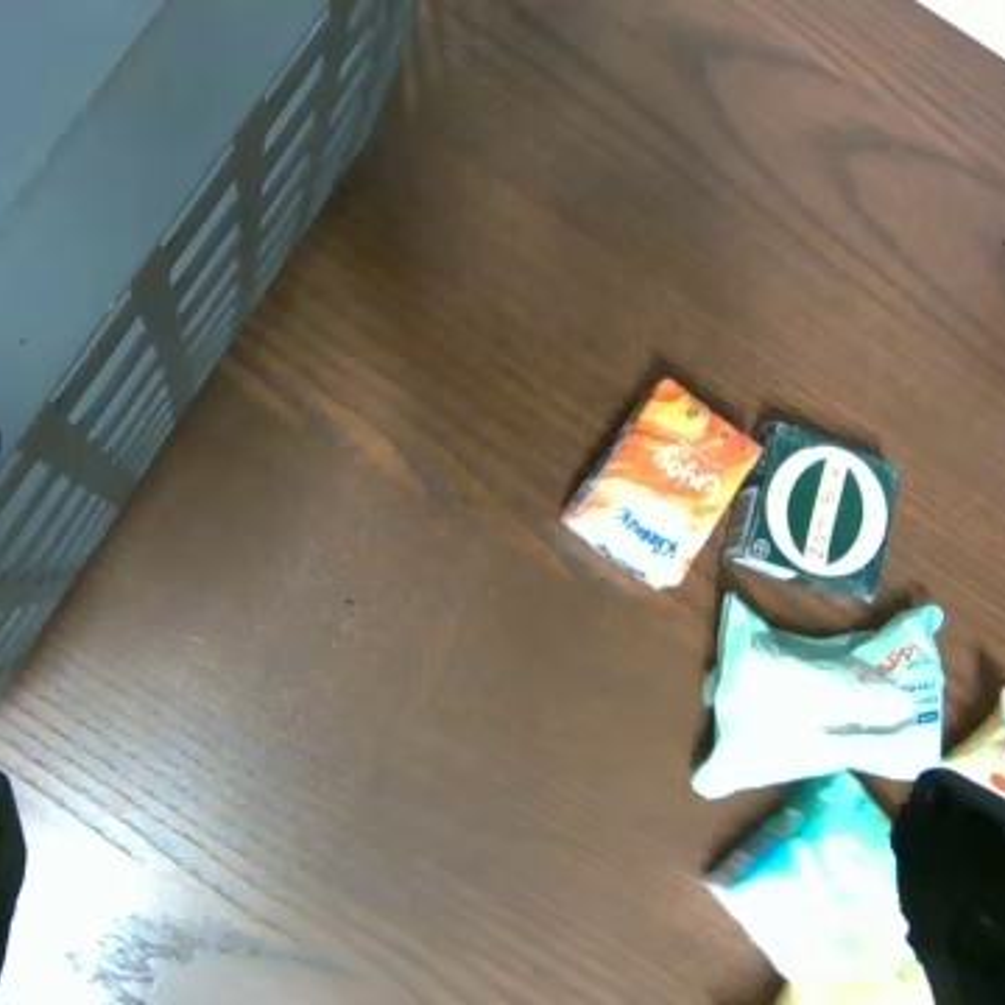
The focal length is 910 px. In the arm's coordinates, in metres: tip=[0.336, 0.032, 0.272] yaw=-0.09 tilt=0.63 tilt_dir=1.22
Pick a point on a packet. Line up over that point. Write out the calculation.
Packet: at (824, 702)
Going straight down, the gripper lands at: (316, 689)
Gap right in the picture ≈ 0.202 m
Gap up in the picture ≈ -0.003 m
Picture right, in the arm's axes = (cos(yaw), sin(yaw)) = (cos(-0.09), sin(-0.09)) = (0.996, -0.090)
Picture up, in the arm's axes = (-sin(yaw), cos(yaw)) = (0.090, 0.996)
Move = gap right * picture right + gap up * picture up = 0.202 * (0.996, -0.090) + (-0.003) * (0.090, 0.996) = (0.201, -0.021) m
Target = tip + move = (0.336, 0.032) + (0.201, -0.021) = (0.537, 0.011) m
Distance to move = sqrt(0.201^2 + (-0.021)^2) = 0.202 m
Lined up already (within 0.02 m)? 0.202 >= 0.02, so no
